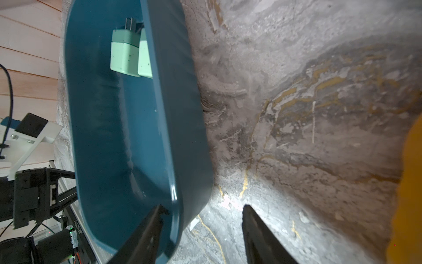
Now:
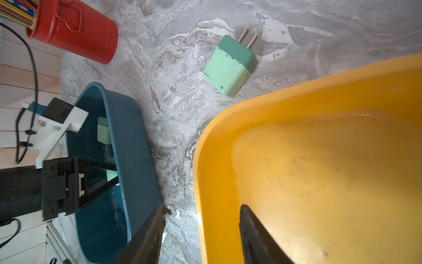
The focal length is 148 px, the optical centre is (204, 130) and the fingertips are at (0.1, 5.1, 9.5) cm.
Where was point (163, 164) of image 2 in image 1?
[212, 120]
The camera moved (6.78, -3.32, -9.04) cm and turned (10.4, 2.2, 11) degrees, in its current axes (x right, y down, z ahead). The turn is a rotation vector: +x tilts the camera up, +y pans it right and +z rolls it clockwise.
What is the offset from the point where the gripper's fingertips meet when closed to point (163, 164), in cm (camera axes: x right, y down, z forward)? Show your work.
In image 1: (212, 120)
Lens distortion: small
With the camera's turn undone = (212, 120) rotated by (-10.4, -2.2, -11) degrees = (207, 146)
Shift in x = 207 − 163 = 44 px
Pixels from centre = 207 − 204 = 3 px
Depth = (focal length × move right − pixels from centre × move ahead) / shift = (148 × 6.78 − 3 × (-9.04)) / 44 = (1003.44 − (-27.12)) / 44 = 1030.56 / 44 = 23.4 cm
Right of the camera ≈ -6.5 cm
Down from the camera ≈ 4.9 cm
From the fingertips = (right, down, depth) − fingertips = (-6.5, 4.9, 23.4) − (0.1, 5.1, 9.5) = (-6.6, -0.2, 13.9) cm
If I closed now, would that point be between the fingertips? no
